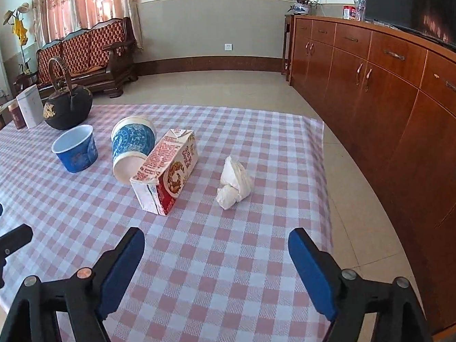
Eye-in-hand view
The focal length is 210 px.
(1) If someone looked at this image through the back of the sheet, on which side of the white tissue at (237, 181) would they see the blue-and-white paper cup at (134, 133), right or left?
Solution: right
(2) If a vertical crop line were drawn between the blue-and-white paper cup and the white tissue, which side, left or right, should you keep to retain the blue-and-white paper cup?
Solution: left
